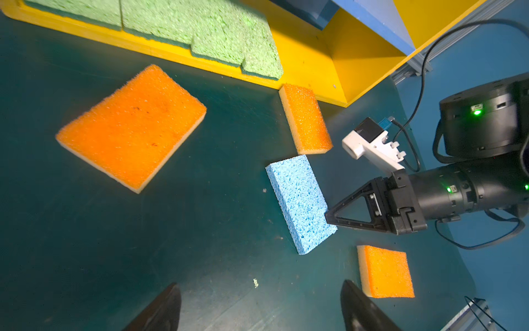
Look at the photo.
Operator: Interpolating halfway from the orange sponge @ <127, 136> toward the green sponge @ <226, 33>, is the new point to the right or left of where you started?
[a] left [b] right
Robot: [b] right
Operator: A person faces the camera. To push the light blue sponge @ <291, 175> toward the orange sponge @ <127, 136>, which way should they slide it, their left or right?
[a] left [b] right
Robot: [b] right
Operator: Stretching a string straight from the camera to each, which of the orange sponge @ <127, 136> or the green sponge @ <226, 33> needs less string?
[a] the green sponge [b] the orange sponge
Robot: [b] the orange sponge
